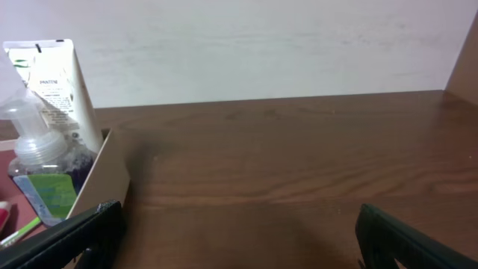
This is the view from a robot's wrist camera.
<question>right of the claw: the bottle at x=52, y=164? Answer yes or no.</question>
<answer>No</answer>
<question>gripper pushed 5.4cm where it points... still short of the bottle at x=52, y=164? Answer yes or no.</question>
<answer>Yes</answer>
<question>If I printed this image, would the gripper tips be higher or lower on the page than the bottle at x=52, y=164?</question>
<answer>Lower</answer>
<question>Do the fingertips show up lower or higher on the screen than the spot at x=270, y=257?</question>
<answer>Higher</answer>
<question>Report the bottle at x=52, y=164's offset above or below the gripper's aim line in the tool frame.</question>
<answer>5.8cm down</answer>
